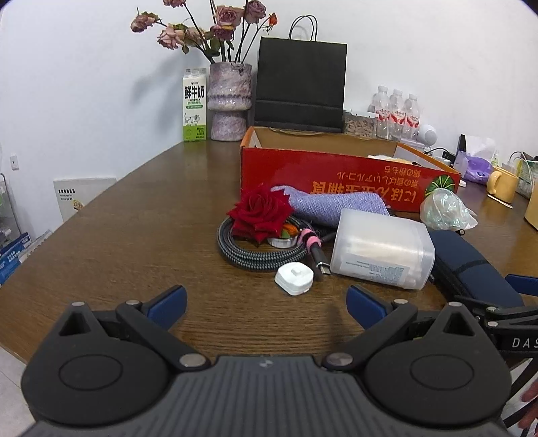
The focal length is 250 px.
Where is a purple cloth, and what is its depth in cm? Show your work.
Position in the image: (336, 205)
Endpoints: (327, 227), (330, 193)
Span in the image = √((330 − 327)² + (227 − 193)²) = 34 px
Physical span ≈ 3.4 cm
Depth = focal length × physical span ÷ span in the image = 250 × 3.4 ÷ 34 = 25.0 cm
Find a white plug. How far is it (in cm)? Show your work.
Position in the image: (294, 278)
Endpoints: (281, 265), (309, 289)
Span in the image = √((309 − 281)² + (289 − 265)²) = 37 px
Physical span ≈ 2.9 cm
Depth = focal length × physical span ÷ span in the image = 250 × 2.9 ÷ 37 = 19.6 cm
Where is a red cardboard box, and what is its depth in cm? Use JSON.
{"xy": [336, 175], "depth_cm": 29.9}
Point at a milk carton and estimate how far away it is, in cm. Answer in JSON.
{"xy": [194, 106], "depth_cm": 67.6}
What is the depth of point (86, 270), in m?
0.187
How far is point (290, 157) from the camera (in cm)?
28.8
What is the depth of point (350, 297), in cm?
13.4
